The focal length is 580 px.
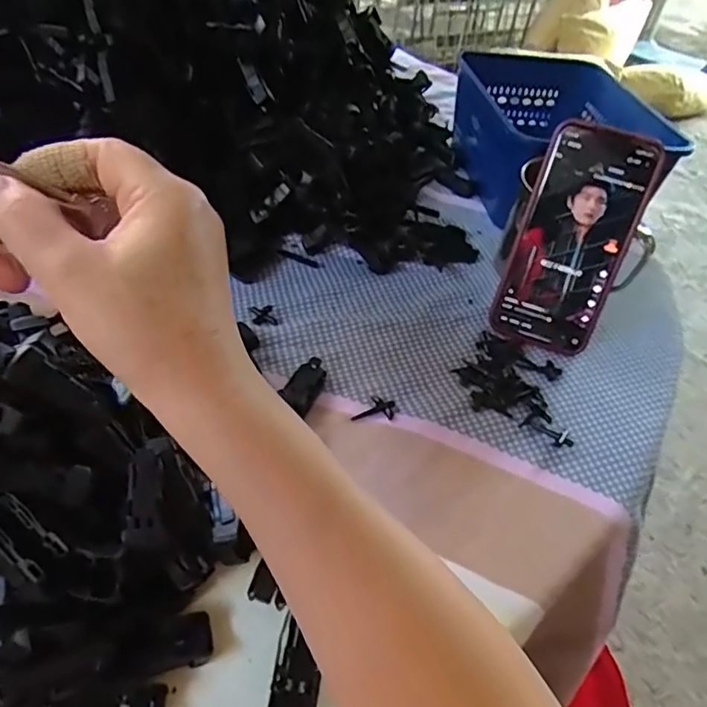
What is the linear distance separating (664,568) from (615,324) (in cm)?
99.1

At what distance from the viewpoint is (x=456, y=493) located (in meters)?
0.343

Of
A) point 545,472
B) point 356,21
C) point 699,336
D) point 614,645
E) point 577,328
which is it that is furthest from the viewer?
point 699,336

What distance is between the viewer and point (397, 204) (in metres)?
0.548

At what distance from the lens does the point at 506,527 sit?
0.332 m

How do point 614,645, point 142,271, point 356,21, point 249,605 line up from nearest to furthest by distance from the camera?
point 142,271 → point 249,605 → point 356,21 → point 614,645

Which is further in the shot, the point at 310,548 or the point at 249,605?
the point at 249,605

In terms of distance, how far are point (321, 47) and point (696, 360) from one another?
1.661 metres

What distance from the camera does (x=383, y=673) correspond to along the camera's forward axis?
7.64 inches

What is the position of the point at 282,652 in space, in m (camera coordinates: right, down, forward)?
(-0.032, 0.136, 0.265)

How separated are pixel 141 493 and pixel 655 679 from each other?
3.743ft

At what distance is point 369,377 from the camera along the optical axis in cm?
40.7

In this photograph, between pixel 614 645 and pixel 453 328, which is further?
pixel 614 645

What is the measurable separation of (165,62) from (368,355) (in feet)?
0.980

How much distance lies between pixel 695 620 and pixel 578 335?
3.318ft

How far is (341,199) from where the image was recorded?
0.483m

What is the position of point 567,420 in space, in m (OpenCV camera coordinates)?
(0.146, 0.045, 0.397)

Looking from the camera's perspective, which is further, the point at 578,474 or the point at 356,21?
the point at 356,21

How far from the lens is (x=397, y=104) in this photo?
24.81 inches

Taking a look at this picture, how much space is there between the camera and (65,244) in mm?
187

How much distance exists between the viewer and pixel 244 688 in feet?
0.855

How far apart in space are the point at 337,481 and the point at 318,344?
231 millimetres

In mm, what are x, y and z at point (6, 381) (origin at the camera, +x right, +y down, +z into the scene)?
(-153, 12, 256)
